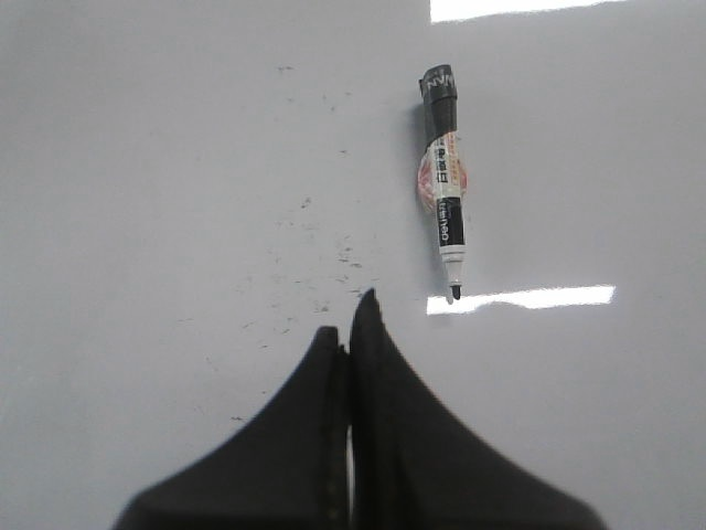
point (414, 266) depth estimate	13.0 inches.
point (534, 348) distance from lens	12.5 inches.
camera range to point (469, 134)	13.4 inches.
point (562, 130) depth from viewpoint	13.3 inches.
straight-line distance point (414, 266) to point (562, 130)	4.9 inches.
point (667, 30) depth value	13.5 inches.
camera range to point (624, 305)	12.5 inches.
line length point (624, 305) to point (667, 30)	6.9 inches.
